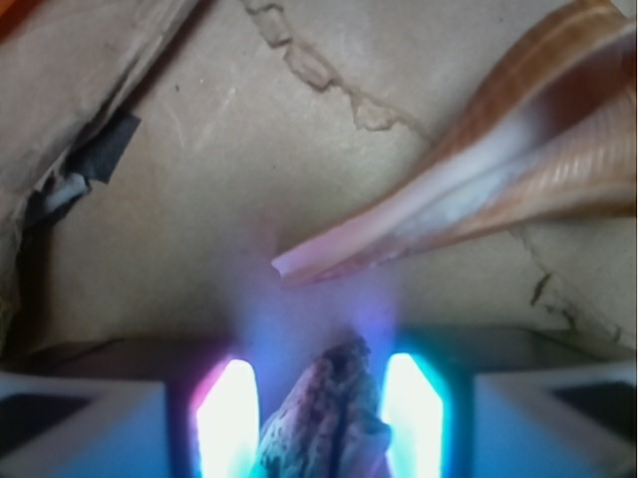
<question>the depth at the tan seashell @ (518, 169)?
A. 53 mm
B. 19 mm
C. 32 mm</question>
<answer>A</answer>
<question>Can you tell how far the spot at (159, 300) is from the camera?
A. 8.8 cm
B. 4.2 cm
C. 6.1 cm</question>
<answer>C</answer>
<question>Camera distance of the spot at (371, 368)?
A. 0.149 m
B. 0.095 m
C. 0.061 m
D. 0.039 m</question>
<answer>C</answer>
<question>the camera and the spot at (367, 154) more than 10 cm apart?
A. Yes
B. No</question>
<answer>B</answer>
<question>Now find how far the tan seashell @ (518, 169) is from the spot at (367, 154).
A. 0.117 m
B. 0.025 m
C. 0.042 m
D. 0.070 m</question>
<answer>B</answer>
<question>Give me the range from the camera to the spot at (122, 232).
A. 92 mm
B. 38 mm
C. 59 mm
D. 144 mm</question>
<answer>C</answer>
